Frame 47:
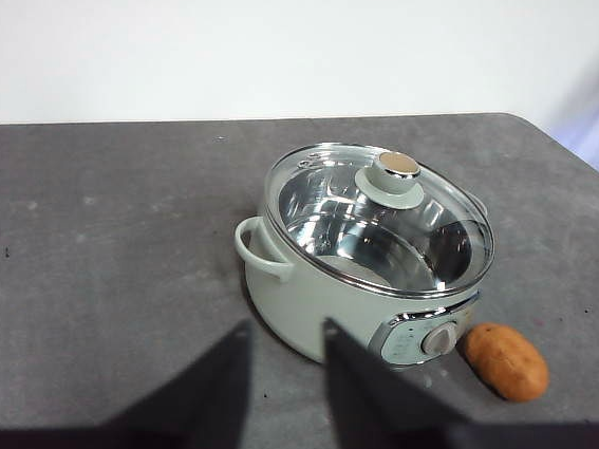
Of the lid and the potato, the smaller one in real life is the potato.
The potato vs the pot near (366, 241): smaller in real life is the potato.
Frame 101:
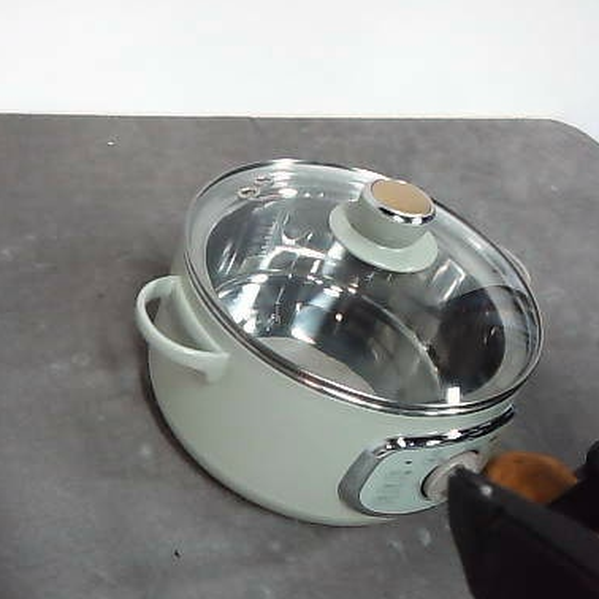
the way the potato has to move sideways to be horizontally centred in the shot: left.
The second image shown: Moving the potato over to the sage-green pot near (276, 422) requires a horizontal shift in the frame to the left.
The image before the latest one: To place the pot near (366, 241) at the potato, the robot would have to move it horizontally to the right in the image.
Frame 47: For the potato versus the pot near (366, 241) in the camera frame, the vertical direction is down.
